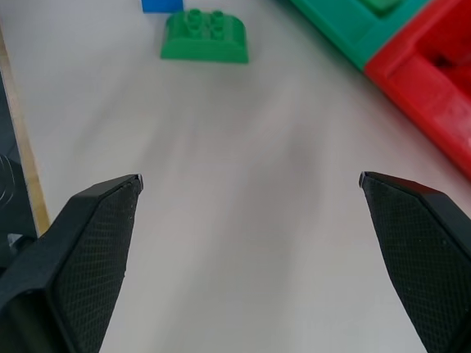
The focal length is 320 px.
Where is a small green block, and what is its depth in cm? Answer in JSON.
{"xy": [197, 35], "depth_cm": 21.7}
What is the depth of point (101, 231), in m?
0.073
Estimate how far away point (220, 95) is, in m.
0.220
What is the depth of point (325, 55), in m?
0.248
